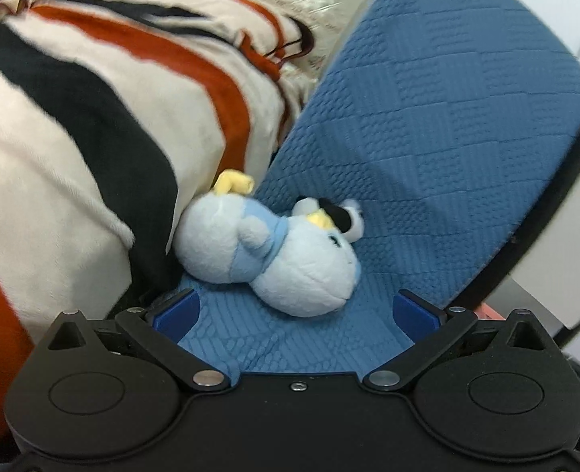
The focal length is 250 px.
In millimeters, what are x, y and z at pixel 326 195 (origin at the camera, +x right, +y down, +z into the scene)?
(60, -65, 410)

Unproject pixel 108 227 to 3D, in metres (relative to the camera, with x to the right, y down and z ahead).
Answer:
(-0.152, -0.005, 0.174)

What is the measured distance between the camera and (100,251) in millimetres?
169

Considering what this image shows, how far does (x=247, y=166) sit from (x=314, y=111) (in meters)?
0.149

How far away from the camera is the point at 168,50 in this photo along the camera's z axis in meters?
0.260

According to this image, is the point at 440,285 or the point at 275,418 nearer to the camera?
the point at 275,418

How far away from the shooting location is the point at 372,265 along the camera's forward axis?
0.426 m

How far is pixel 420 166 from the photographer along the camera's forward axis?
1.086 feet

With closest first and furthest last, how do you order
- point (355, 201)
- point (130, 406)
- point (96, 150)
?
1. point (130, 406)
2. point (96, 150)
3. point (355, 201)

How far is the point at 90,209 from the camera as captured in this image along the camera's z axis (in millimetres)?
152

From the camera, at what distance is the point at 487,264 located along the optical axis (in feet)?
1.056

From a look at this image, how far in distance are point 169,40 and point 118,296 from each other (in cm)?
36.1

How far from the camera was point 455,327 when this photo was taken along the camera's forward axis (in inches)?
2.89

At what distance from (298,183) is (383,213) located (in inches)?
5.76

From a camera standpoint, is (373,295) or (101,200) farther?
(373,295)

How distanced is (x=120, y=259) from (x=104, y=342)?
0.158 metres

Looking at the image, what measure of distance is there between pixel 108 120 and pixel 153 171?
2.72 inches

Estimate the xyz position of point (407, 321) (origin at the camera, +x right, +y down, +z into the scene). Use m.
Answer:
(0.057, 0.042, 0.109)

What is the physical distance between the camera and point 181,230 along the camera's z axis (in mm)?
277

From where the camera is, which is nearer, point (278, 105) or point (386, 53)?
point (386, 53)

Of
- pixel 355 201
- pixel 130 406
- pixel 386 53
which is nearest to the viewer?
pixel 130 406

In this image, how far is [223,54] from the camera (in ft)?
1.135

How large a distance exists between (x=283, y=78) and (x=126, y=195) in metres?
0.475
